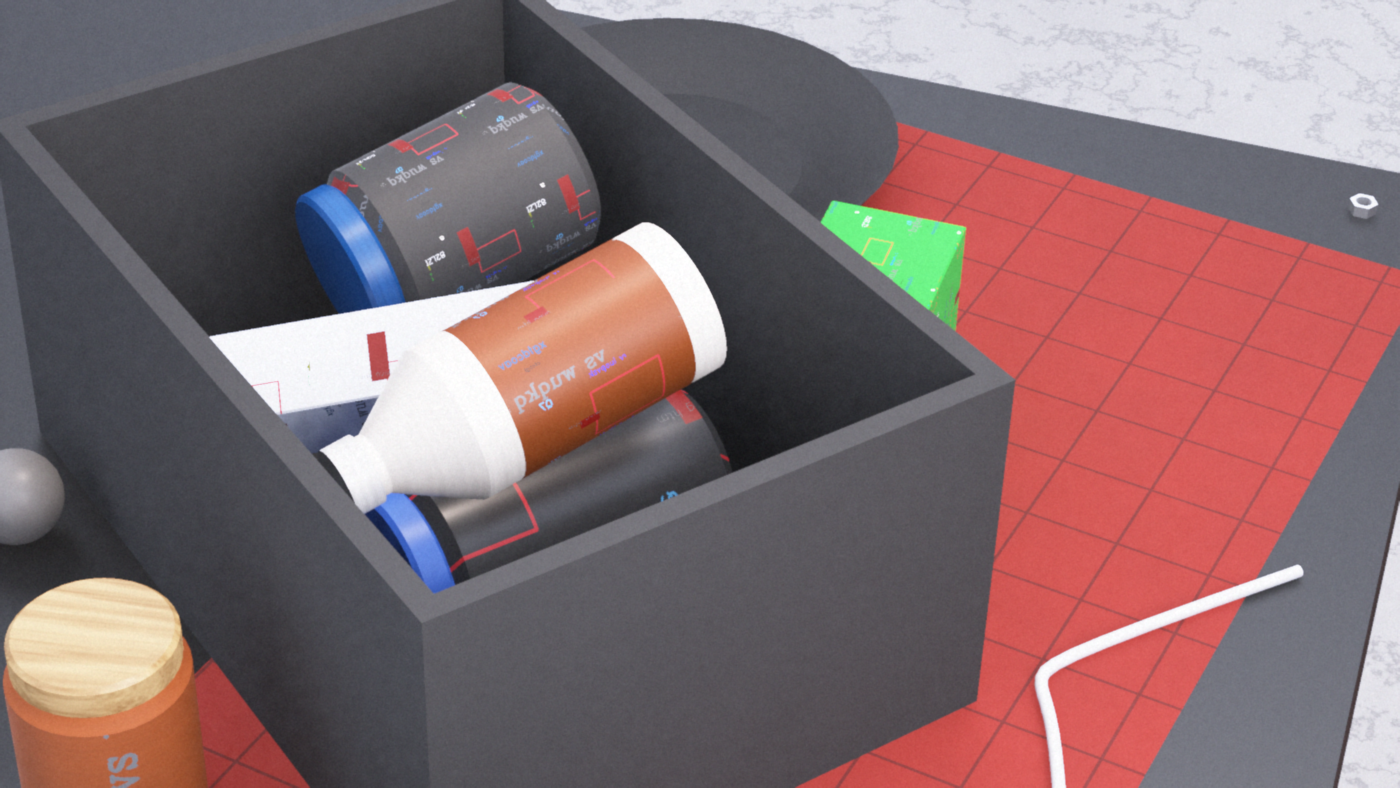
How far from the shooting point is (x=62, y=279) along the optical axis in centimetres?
115.2

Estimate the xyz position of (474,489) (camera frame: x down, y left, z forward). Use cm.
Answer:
(3.7, 8.8, 105.4)

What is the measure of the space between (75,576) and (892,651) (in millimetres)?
368

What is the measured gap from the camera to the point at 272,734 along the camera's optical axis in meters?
1.109

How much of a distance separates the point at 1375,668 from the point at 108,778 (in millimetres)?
1597

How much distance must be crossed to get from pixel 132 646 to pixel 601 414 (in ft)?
0.664

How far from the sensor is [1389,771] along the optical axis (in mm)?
2273

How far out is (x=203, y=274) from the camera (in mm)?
1261

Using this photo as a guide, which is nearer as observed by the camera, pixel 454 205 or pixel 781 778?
pixel 781 778

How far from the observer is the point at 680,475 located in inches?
44.85

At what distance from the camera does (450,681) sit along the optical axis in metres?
0.942

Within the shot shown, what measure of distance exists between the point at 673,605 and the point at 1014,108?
2.015ft

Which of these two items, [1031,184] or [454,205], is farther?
[1031,184]

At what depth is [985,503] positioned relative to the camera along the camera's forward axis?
1.067 m

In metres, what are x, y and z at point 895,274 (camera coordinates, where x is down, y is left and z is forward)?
(-0.056, -0.091, 1.258)

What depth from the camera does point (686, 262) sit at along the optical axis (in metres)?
1.073

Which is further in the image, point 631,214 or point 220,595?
point 631,214
